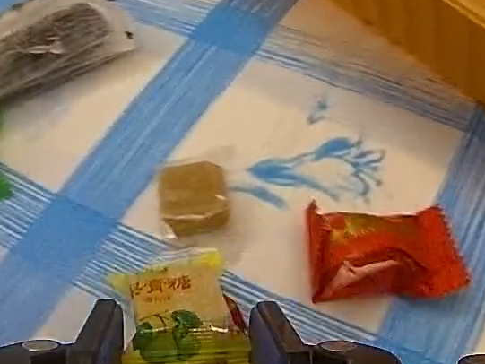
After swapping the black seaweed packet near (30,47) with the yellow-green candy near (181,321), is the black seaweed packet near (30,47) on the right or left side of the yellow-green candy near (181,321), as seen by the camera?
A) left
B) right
B) right
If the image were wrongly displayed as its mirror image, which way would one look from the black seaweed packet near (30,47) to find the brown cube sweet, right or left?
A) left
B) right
A) left
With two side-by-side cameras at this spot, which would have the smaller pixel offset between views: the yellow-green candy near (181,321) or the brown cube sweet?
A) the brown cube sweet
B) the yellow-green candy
A) the brown cube sweet
